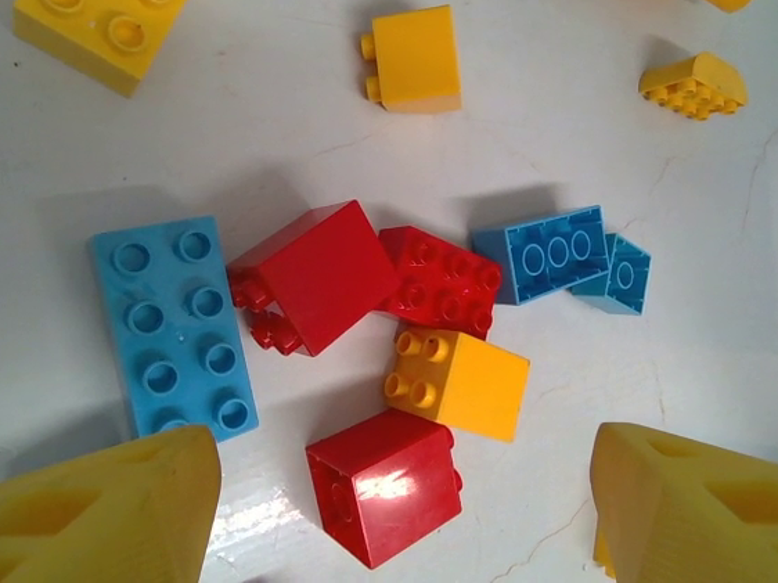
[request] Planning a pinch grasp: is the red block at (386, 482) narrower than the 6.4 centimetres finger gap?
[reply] yes
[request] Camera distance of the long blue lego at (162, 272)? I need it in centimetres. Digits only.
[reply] 14.5
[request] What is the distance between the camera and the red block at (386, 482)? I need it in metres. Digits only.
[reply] 0.168
